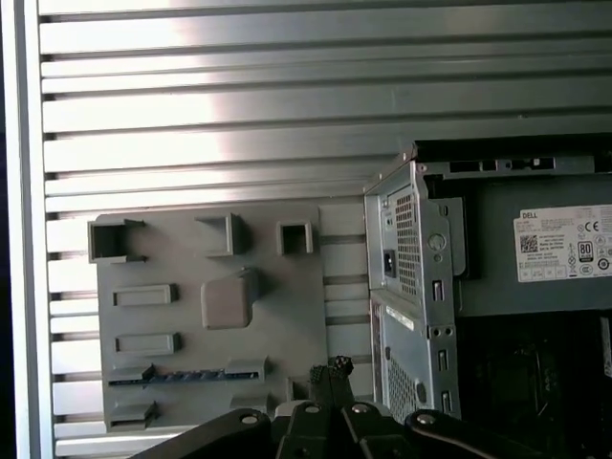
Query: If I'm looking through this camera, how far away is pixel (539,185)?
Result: Pixel (539,185) has a depth from the camera of 22.3 cm.
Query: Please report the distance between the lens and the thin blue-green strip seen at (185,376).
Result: The distance from the camera to the thin blue-green strip seen at (185,376) is 35.6 cm.
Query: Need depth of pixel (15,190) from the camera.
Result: Pixel (15,190) sits 37.3 cm from the camera.
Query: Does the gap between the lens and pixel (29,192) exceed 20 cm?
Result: yes
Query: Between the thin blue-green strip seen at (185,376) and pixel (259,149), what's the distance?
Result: In the real scene, the thin blue-green strip seen at (185,376) and pixel (259,149) are separated by 23.0 cm, point to point.
